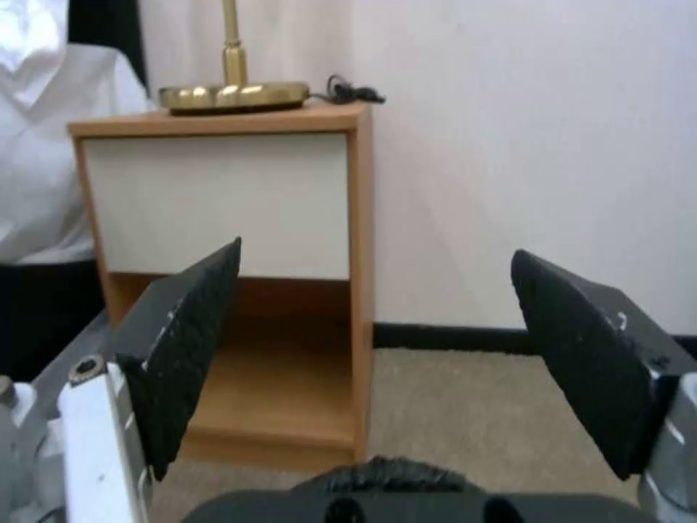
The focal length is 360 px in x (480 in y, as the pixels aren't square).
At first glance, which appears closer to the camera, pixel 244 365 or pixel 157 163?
pixel 157 163

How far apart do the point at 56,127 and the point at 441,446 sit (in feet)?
2.41

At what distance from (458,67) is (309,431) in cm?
58.1

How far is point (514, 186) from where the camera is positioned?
0.74 meters

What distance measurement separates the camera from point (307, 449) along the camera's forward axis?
585 millimetres

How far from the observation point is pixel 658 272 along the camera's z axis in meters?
0.74

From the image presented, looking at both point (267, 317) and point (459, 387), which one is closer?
point (459, 387)

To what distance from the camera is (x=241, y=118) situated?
0.43m

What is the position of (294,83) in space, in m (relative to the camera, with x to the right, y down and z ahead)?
(-0.083, -0.205, 0.548)

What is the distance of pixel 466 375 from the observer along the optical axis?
0.78 meters

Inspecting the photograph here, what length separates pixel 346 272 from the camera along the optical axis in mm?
480

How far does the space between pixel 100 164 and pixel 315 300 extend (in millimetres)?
476

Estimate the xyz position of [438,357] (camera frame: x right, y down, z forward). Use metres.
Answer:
(0.211, 0.169, 0.826)

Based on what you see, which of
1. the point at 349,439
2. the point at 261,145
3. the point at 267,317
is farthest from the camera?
the point at 267,317

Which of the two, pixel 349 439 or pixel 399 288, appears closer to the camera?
pixel 349 439

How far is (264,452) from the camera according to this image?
59.9 centimetres

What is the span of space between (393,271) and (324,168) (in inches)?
16.27

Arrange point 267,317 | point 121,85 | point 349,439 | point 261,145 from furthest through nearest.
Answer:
point 267,317
point 121,85
point 349,439
point 261,145

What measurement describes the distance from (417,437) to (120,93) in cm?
75.0

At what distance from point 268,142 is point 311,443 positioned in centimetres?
35.8

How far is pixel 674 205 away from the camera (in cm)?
70.5

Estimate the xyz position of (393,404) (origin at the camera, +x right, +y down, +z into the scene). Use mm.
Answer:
(90, 218, 717)

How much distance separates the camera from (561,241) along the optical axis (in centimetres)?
75.2
